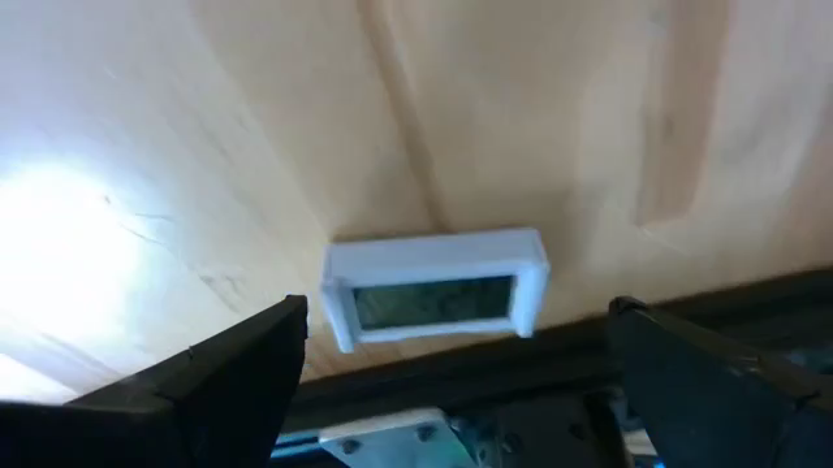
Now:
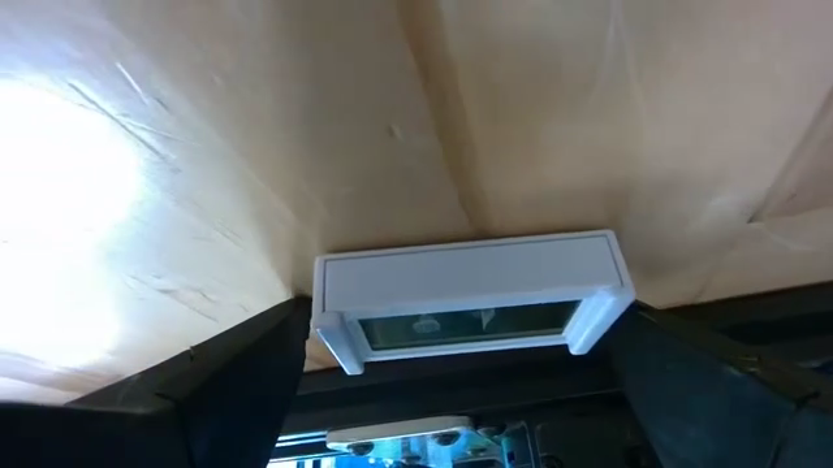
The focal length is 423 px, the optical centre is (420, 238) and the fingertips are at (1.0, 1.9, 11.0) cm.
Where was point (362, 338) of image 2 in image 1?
[354, 313]
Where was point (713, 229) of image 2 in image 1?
[614, 232]
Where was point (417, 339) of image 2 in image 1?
[397, 319]
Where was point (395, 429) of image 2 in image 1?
[379, 423]
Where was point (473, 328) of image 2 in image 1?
[440, 309]
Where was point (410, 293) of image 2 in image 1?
[390, 265]
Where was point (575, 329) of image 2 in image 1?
[516, 306]
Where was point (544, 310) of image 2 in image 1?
[493, 292]
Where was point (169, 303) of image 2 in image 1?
[205, 292]
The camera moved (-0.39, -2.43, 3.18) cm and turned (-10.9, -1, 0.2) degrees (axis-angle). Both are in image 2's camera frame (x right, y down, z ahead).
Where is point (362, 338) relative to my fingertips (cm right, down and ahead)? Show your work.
In image 1: (354, 313)
Lens distortion: small
With the camera's turn undone = (354, 313) rotated by (10.9, 1, -0.2) degrees = (363, 232)
Shift in y = 232 - 338 = -106 px
Pixels from centre = 232 - 238 = -6 px
Depth = (focal length * move down - pixels from centre * move ahead) / shift = (423 * (-2.43) - (-6) * 3.18) / (-106) = (-1027.89 - (-19.08)) / (-106) = -1008.81 / (-106) = 9.5 cm
Right of the camera = (x - centre x) * depth / focal length = (362 - 420) * 9.5 / 423 = -1.3 cm
Down from the camera = (y - centre y) * depth / focal length = (338 - 238) * 9.5 / 423 = 2.2 cm
From the fingertips = (right, down, depth) - fingertips = (-1.3, 2.2, 9.5) - (1.0, 1.9, 11.0) = (-2.3, 0.3, -1.5) cm
Is that point where the fingertips would close? maybe
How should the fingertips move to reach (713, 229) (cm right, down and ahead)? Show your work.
In image 1: (614, 232)
Lens distortion: small
With the camera's turn undone = (614, 232) rotated by (10.9, 1, -0.2) degrees = (627, 149)
Shift in x = 627 - 713 = -86 px
Pixels from centre = 627 - 420 = 207 px
Depth = (focal length * move right - pixels from centre * move ahead) / shift = (423 * (-0.39) - 207 * 3.18) / (-86) = (-164.97 - 658.26) / (-86) = -823.23 / (-86) = 9.6 cm
Right of the camera = (x - centre x) * depth / focal length = (713 - 420) * 9.6 / 423 = 6.6 cm
Down from the camera = (y - centre y) * depth / focal length = (229 - 238) * 9.6 / 423 = -0.2 cm
From the fingertips = (right, down, depth) - fingertips = (6.6, -0.2, 9.6) - (1.0, 1.9, 11.0) = (5.6, -2.1, -1.4) cm
Is that point where the fingertips would close? no
